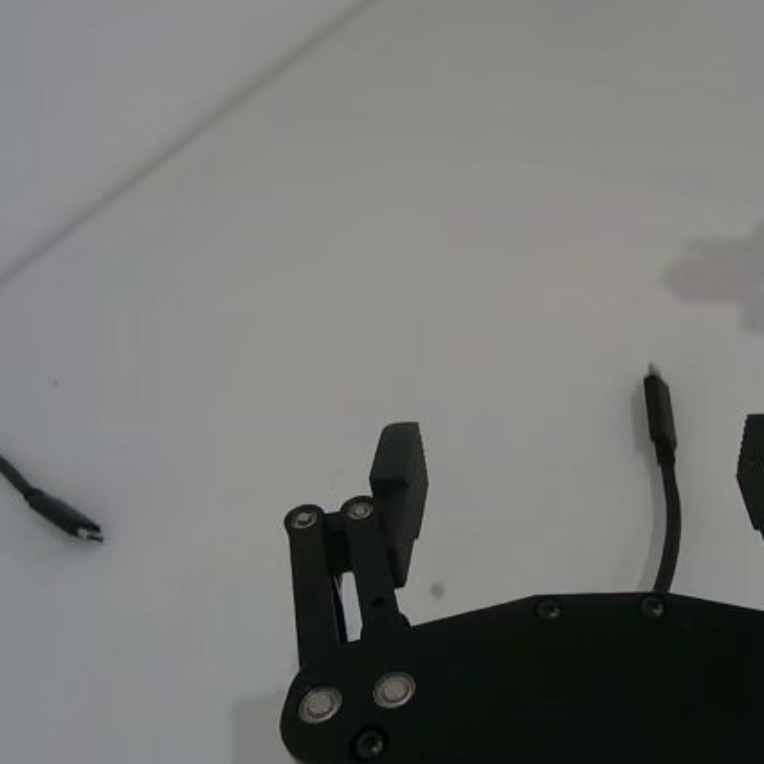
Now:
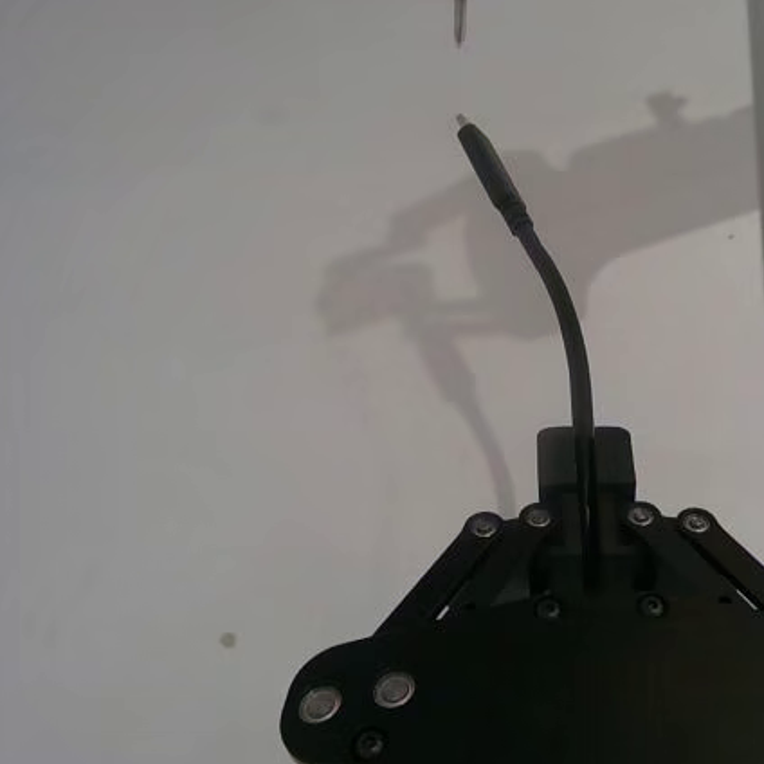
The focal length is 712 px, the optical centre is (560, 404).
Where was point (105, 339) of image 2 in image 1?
[431, 294]
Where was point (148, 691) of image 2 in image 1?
hidden
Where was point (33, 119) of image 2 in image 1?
[425, 97]
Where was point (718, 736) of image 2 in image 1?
on the gripper
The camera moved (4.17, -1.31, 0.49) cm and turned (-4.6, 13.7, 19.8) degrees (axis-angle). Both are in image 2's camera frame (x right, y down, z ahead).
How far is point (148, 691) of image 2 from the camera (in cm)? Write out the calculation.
Match in image 1: hidden, so can't triangulate
Estimated depth: about 23.9 cm
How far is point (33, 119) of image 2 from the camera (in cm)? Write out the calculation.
Match in image 1: (425, 97)
Lens distortion: too large to triangulate
Estimated depth: about 41.4 cm
